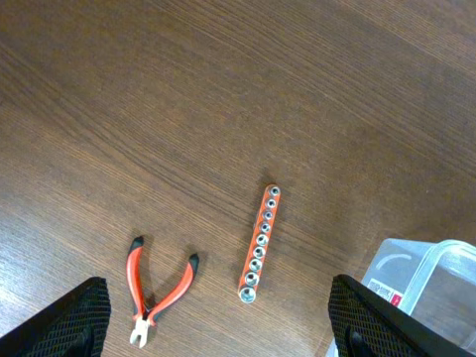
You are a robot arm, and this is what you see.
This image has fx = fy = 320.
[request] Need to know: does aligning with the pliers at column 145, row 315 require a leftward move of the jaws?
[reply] Yes
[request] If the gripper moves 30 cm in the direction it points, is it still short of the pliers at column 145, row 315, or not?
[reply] No
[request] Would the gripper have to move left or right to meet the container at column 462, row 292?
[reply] right
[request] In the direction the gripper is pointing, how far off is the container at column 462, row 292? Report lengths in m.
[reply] 0.187
